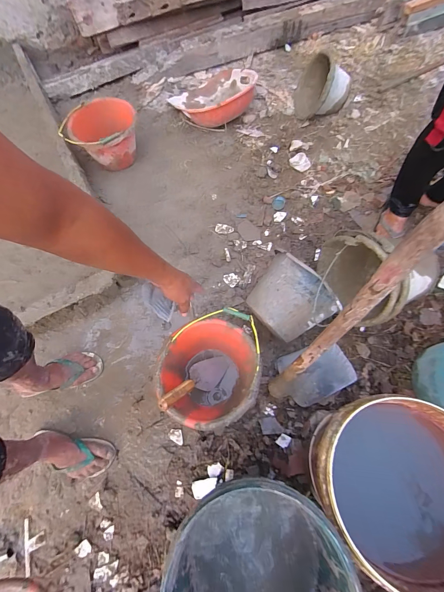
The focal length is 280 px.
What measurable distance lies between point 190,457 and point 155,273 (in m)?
0.620

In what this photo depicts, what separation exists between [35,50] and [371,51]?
194.2 centimetres

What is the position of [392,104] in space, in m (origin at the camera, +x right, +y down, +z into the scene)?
(0.888, -0.996, 1.459)

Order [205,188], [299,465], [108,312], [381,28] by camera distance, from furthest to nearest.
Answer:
[381,28] → [205,188] → [108,312] → [299,465]

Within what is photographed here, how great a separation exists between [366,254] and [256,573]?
921 mm

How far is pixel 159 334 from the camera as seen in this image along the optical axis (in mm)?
987

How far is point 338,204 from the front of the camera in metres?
1.208

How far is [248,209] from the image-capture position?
4.007 feet

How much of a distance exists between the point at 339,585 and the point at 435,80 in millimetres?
2158

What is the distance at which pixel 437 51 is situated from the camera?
1.639 m

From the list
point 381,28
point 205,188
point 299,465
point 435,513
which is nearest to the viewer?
point 435,513

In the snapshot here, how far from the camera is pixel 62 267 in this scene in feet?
3.712

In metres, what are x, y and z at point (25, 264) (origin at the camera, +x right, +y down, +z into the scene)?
(-0.808, -0.132, 1.155)

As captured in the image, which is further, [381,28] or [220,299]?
[381,28]

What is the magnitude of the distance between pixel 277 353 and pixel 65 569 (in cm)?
83.9

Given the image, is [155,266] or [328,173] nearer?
[155,266]

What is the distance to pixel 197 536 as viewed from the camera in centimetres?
61.3

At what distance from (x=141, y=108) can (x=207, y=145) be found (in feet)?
1.501

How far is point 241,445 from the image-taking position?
0.847 meters

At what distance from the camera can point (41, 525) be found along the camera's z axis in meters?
0.803

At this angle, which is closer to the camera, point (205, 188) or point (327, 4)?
point (205, 188)

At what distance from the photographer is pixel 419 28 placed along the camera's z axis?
64.26 inches

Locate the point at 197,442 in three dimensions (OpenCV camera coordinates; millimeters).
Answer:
(-75, 446, 853)
